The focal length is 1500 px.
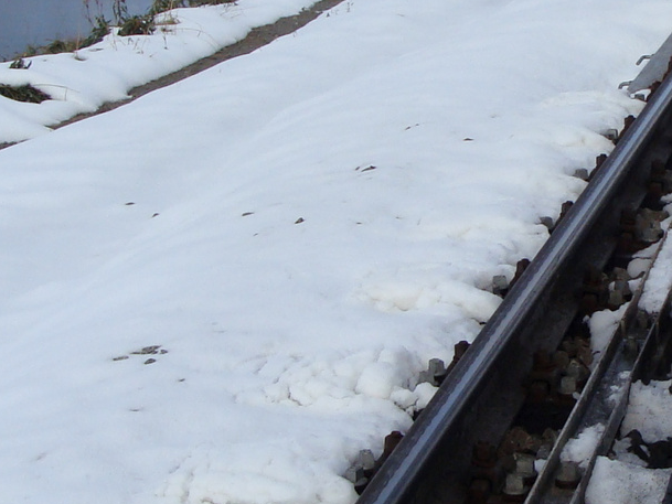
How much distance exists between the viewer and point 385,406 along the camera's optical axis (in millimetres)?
3934

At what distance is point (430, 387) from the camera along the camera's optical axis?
13.3 feet

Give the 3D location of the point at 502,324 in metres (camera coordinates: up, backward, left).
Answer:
(-0.20, -4.15, -0.46)

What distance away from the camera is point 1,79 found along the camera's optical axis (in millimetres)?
9620

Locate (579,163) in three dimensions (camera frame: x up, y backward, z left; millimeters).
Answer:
(363, -6071, -999)

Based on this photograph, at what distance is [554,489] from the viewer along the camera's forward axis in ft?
11.5

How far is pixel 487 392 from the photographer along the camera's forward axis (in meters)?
3.90

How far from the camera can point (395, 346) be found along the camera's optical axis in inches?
167

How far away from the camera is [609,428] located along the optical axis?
3.66 meters

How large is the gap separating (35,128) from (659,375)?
542 centimetres

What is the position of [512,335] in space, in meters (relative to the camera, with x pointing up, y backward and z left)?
(-0.23, -4.12, -0.49)

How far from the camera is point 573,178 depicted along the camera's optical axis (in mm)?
5838

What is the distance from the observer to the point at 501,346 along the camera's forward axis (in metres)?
4.01
